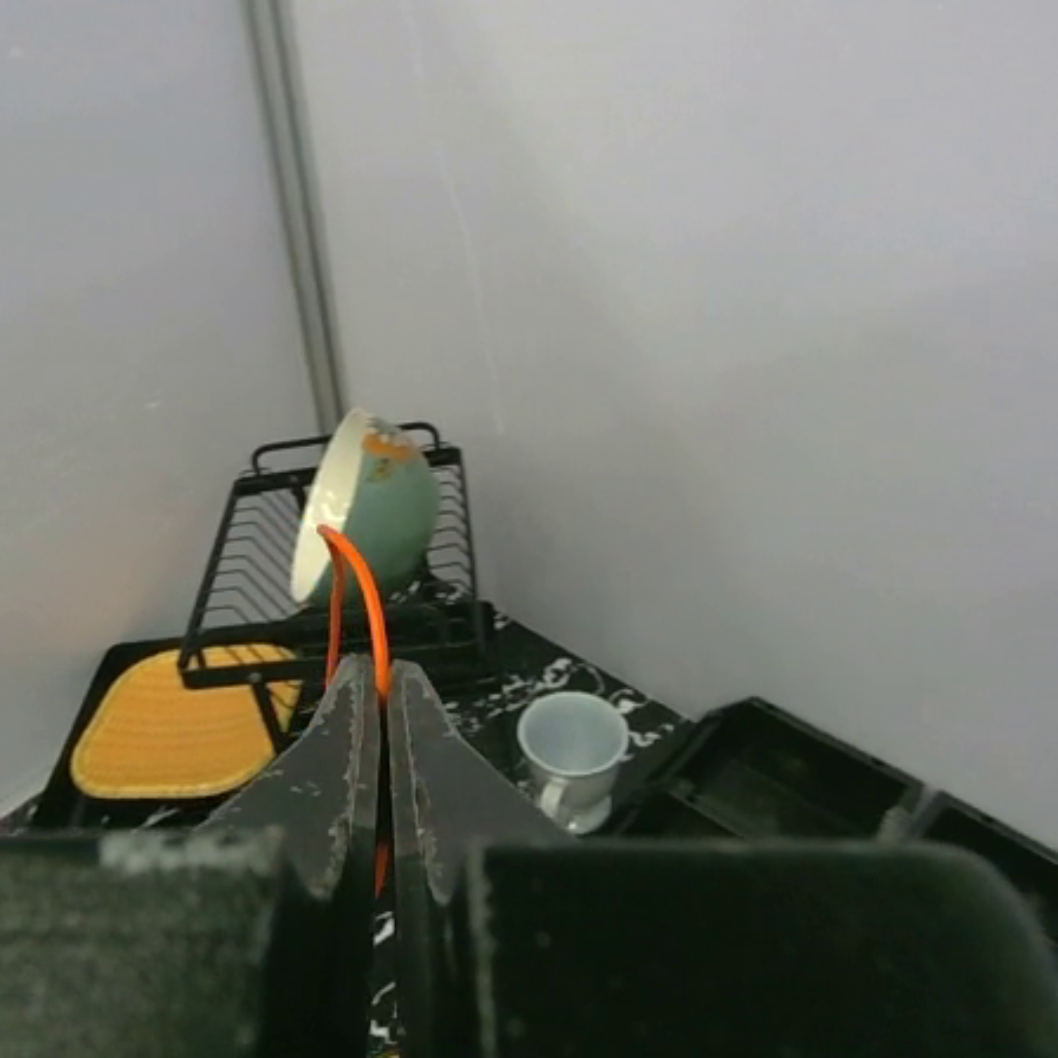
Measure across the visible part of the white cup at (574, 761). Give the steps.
Real span ≈ 7.4 cm
Endpoints: (524, 750), (618, 772)
Span in pixels = √((618 − 524)² + (772 − 750)²) = 97 px
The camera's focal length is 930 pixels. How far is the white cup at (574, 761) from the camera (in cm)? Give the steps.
Distance from the camera = focal length × real span / span in pixels = 930 × 7.4 / 97 = 70.9 cm
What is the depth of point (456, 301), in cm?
79.9
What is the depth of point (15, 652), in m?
0.877
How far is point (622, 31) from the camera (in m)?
0.571
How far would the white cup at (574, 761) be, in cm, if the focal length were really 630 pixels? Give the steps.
Distance from the camera = focal length × real span / span in pixels = 630 × 7.4 / 97 = 48.1 cm
